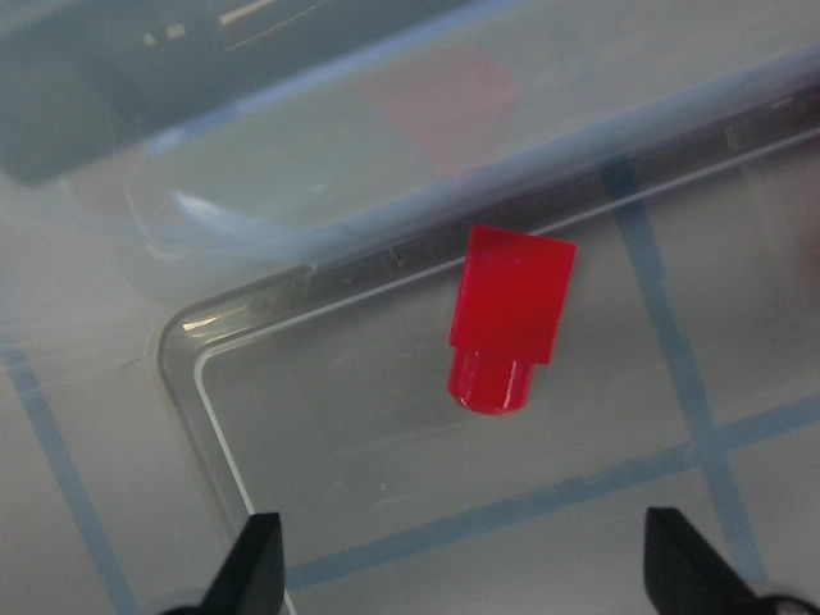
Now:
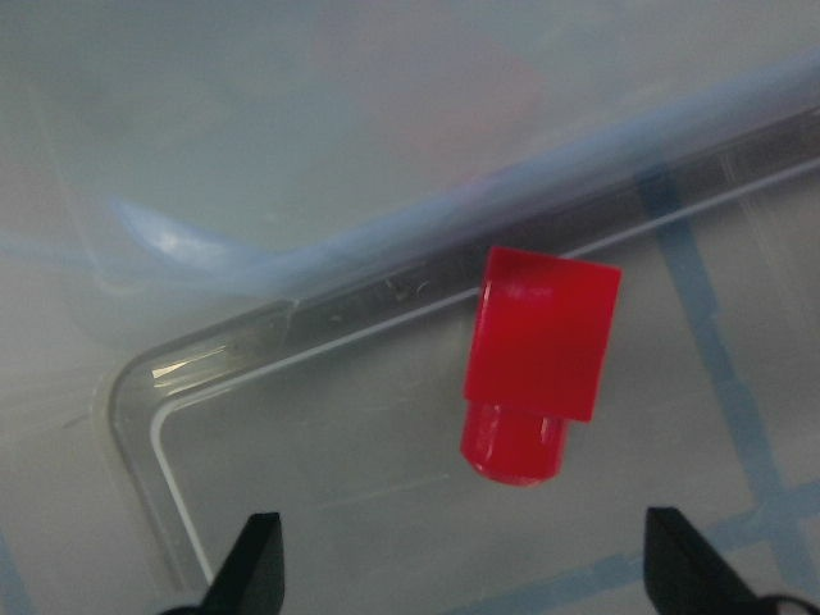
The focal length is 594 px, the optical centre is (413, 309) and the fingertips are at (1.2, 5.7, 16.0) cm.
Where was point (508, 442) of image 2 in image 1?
[484, 381]
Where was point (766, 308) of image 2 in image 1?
[706, 276]
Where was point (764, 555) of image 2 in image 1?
[697, 479]
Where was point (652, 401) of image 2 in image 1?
[608, 350]
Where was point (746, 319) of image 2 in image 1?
[688, 285]
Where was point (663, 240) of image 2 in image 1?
[620, 218]
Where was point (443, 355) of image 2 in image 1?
[436, 312]
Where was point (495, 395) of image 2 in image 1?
[475, 343]
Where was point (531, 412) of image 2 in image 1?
[503, 357]
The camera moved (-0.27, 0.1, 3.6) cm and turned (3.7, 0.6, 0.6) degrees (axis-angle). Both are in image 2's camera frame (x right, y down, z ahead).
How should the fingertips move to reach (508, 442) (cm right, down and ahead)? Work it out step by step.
Match in image 1: (484, 381)
Lens distortion: small
Without the rotation = (484, 381) rotated by (-3.7, -0.6, -0.6) degrees = (479, 419)
Shift in x = 479 − 508 = -29 px
Pixels from centre = 479 − 413 = 66 px
Depth = (focal length × move right − pixels from centre × move ahead) ÷ shift = (594 × (-0.27) − 66 × 3.6) ÷ (-29) = (-160.38 − 237.6) ÷ (-29) = -397.98 ÷ (-29) = 13.7 cm
Right of the camera = (x − centre x) × depth ÷ focal length = (508 − 413) × 13.7 ÷ 594 = 2.2 cm
Down from the camera = (y − centre y) × depth ÷ focal length = (442 − 309) × 13.7 ÷ 594 = 3.1 cm
Offset = (right, down, depth) − fingertips = (2.2, 3.1, 13.7) − (1.2, 5.7, 16.0) = (1.0, -2.6, -2.3) cm
Between the fingers? no
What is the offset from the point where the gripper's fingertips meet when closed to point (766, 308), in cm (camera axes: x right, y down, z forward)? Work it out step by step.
Match in image 1: (706, 276)
Lens distortion: small
Without the rotation = (706, 276) rotated by (-3.7, -0.6, -0.6) degrees = (698, 311)
Shift in x = 698 − 766 = -68 px
Pixels from centre = 698 − 413 = 285 px
Depth = (focal length × move right − pixels from centre × move ahead) ÷ shift = (594 × (-0.27) − 285 × 3.6) ÷ (-68) = (-160.38 − 1026) ÷ (-68) = -1186.38 ÷ (-68) = 17.4 cm
Right of the camera = (x − centre x) × depth ÷ focal length = (766 − 413) × 17.4 ÷ 594 = 10.3 cm
Down from the camera = (y − centre y) × depth ÷ focal length = (308 − 309) × 17.4 ÷ 594 = 0.0 cm
Offset = (right, down, depth) − fingertips = (10.3, 0.0, 17.4) − (1.2, 5.7, 16.0) = (9.1, -5.7, 1.4) cm
Between the fingers? no
